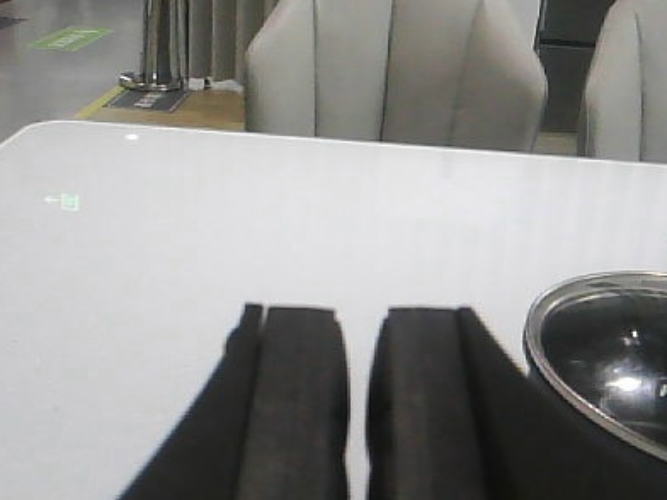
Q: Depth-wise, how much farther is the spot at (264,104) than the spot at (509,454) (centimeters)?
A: roughly 120.2 cm
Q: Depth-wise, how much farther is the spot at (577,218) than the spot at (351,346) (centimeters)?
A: roughly 22.6 cm
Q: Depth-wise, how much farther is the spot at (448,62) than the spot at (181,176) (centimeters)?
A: roughly 57.0 cm
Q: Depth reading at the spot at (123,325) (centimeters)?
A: roughly 53.3 cm
